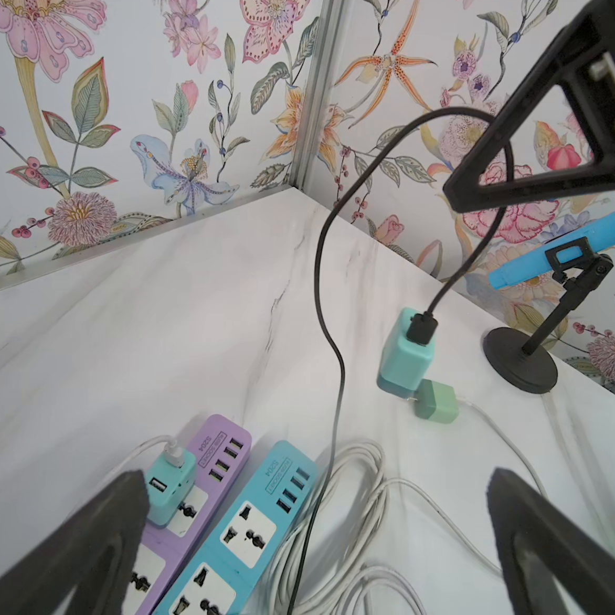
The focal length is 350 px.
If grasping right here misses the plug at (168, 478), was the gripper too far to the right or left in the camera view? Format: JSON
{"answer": "right"}
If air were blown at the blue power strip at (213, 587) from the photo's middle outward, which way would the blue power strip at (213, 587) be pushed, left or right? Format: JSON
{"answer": "left"}
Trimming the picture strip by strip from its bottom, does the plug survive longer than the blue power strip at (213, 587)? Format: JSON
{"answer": "yes"}
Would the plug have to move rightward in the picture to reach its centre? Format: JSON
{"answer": "yes"}
